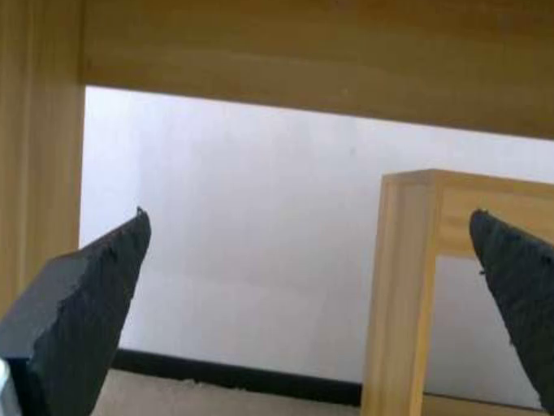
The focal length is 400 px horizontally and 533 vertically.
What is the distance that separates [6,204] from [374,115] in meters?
0.651

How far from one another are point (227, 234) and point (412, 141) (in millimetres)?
532

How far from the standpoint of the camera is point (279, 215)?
1.088 m

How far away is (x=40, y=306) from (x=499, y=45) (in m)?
0.863

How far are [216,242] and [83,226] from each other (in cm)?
37.9

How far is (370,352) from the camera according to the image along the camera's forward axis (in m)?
0.886

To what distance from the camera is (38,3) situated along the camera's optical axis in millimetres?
666

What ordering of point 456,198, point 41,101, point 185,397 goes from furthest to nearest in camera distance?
point 185,397 > point 41,101 > point 456,198

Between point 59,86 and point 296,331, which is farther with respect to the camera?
point 296,331

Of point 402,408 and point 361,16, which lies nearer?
point 402,408

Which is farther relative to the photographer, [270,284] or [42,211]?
[270,284]

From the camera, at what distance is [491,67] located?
2.498ft

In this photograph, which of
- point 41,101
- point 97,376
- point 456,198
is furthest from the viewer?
point 41,101

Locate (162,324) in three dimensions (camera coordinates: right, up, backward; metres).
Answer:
(-0.323, -0.247, -1.109)

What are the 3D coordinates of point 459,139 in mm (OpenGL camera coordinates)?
(479, 135, -1038)

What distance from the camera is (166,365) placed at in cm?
110.0

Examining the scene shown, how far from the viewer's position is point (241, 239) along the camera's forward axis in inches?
43.12

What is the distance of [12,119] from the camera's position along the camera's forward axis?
0.623 m

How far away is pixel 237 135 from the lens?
108.5 cm

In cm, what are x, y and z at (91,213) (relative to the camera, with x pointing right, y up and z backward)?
(-52.4, -1.2, -111.5)

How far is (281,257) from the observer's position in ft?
3.577

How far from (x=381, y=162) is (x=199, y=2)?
0.554 meters

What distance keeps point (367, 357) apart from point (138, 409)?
1.830ft
